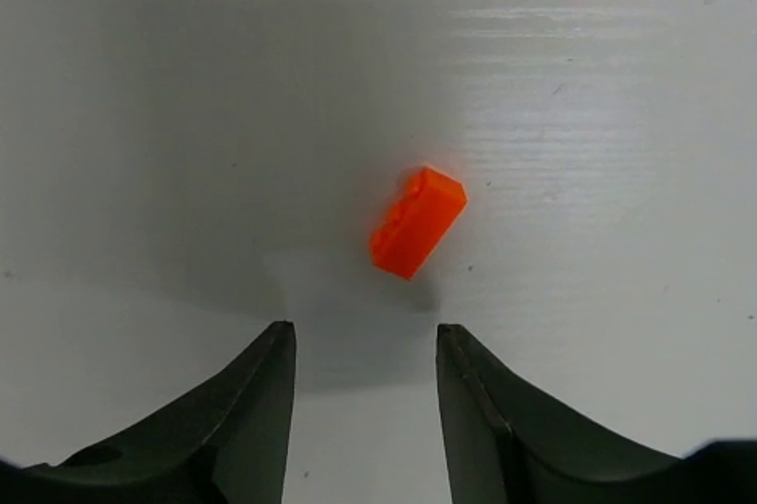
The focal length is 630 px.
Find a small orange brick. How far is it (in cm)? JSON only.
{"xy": [433, 201], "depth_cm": 13.3}
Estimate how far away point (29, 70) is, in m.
0.117
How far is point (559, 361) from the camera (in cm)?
17.1
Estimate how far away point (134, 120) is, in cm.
12.4
